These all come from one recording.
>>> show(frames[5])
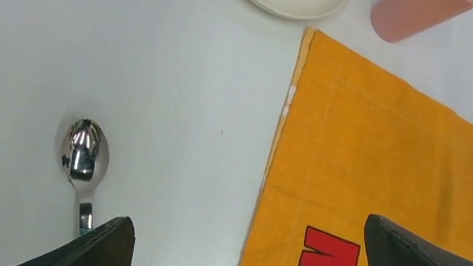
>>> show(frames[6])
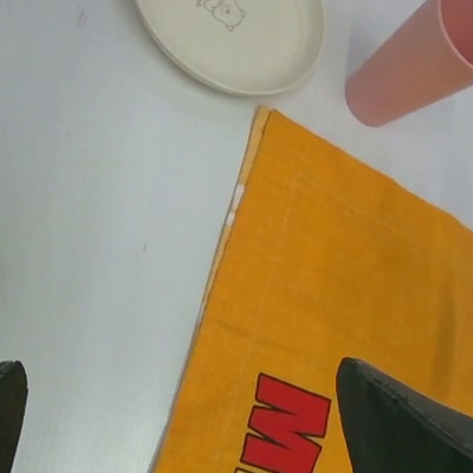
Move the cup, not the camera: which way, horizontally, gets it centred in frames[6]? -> left
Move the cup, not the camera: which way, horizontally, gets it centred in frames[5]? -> left
